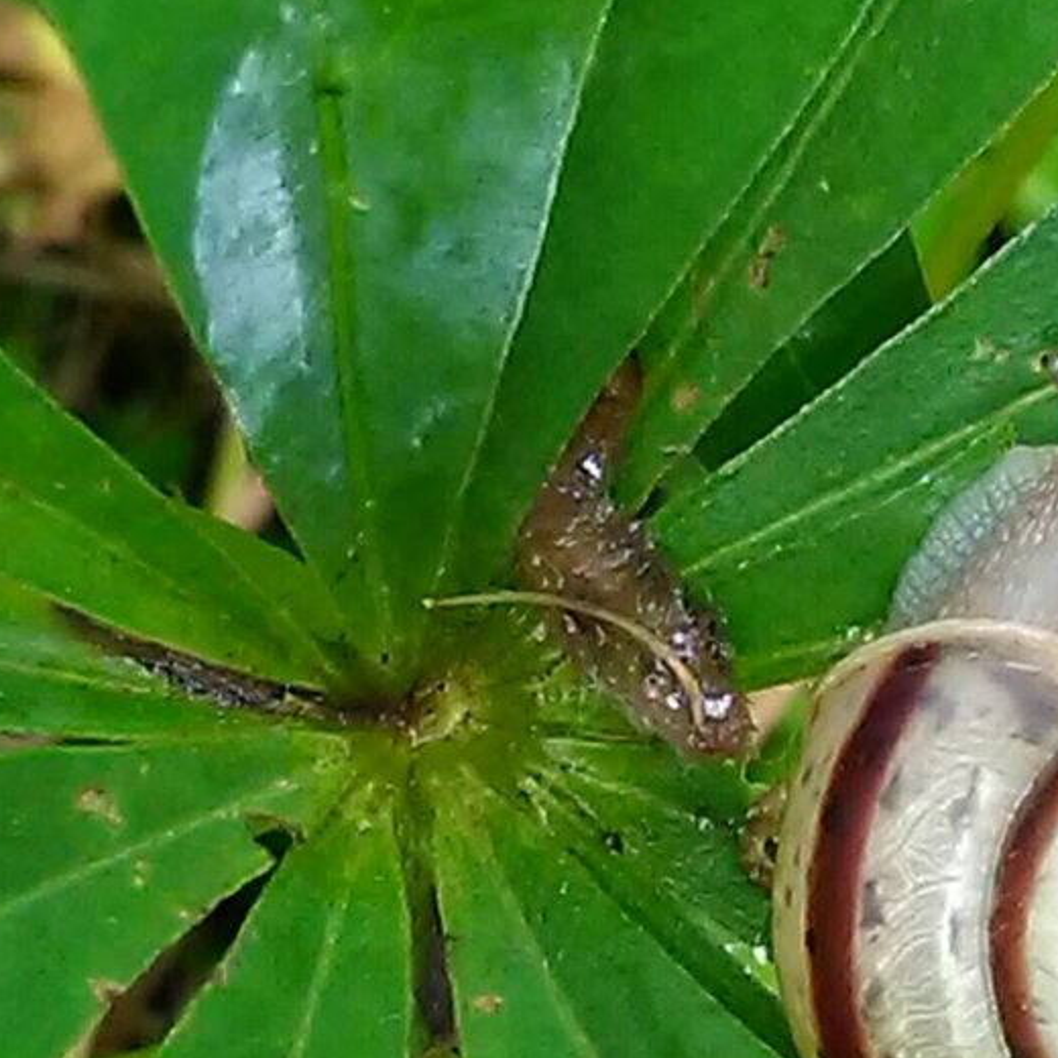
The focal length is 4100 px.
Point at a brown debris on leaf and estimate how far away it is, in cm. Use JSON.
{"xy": [625, 595], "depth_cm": 13.1}
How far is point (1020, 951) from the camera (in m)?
0.137
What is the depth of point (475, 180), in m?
0.121
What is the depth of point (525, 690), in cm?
13.2
